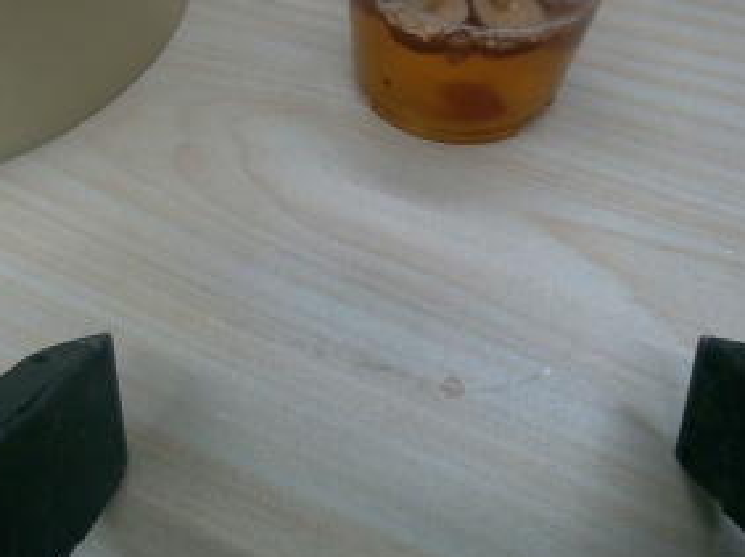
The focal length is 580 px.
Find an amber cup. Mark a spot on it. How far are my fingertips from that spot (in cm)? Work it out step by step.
Where the fingertips would meet: at (392, 360), depth ≈ 11.2 cm
Amber cup: at (471, 62), depth ≈ 10.7 cm
Forward = object depth − fingertip depth = 10.7 − 11.2 = -0.5 cm
Right of the fingertips ≈ 1.4 cm
Down from the fingertips ≈ -5.6 cm
Total distance = √(forward² + right² + down²) = √((-0.5)² + 1.4² + (-5.6)²) = 5.8 cm
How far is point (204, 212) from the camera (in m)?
0.118
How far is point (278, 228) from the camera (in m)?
0.116
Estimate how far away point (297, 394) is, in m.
0.100
